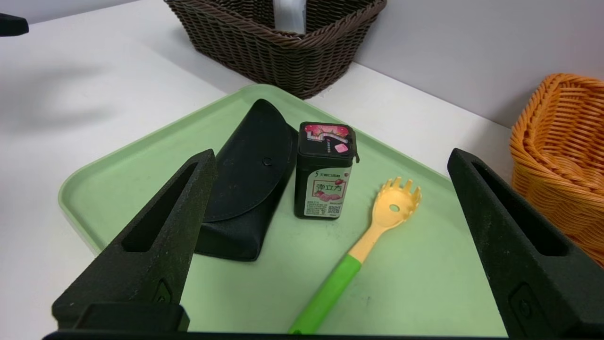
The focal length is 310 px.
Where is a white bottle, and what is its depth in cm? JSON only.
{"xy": [294, 20], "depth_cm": 34.4}
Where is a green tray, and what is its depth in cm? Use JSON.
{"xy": [418, 292], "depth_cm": 23.5}
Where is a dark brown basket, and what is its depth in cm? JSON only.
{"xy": [296, 62], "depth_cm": 34.8}
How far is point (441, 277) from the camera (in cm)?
24.5
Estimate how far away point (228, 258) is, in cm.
24.2
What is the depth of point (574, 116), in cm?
32.9
